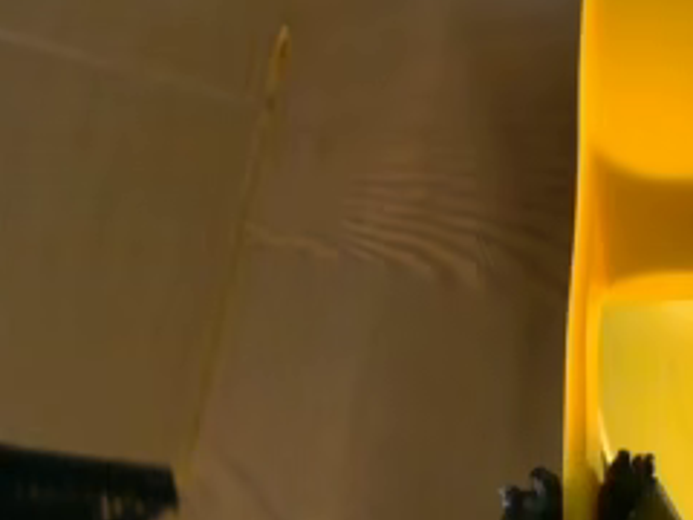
closer to camera (the point at x=7, y=212 vs the point at x=411, y=452) - the point at x=411, y=452
viewer distance to the point at x=90, y=96 - 36.0 inches
the point at x=157, y=284 z-depth - 37.4 inches
foreground pick, the point at x=449, y=1 vs the point at x=509, y=460 - the point at x=509, y=460
the point at x=414, y=273 → the point at x=509, y=460 length - 6.6 inches
the point at x=414, y=273 depth estimate - 22.8 inches
